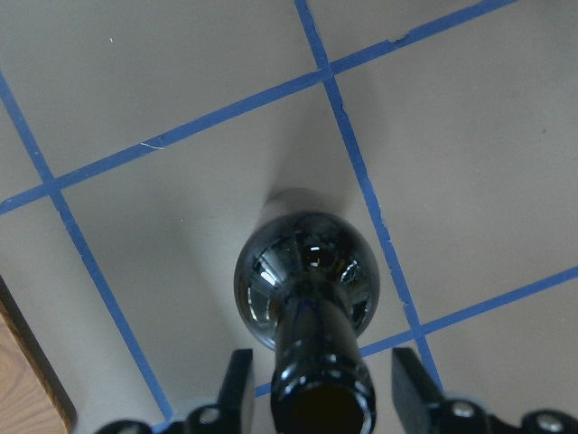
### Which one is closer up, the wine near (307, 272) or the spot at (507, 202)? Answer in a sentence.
Looking at the wine near (307, 272) and the spot at (507, 202), the camera sits closer to the wine near (307, 272).

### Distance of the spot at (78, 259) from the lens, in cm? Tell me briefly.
The depth of the spot at (78, 259) is 36.0 cm.

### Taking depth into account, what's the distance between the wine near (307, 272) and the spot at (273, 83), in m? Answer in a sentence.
From the wine near (307, 272) to the spot at (273, 83) it is 0.197 m.

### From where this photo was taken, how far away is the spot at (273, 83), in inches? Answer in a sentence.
The range from the camera to the spot at (273, 83) is 13.2 in.

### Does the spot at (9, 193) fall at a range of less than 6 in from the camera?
No.

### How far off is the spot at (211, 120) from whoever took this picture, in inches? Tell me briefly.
The spot at (211, 120) sits 13.4 in from the camera.

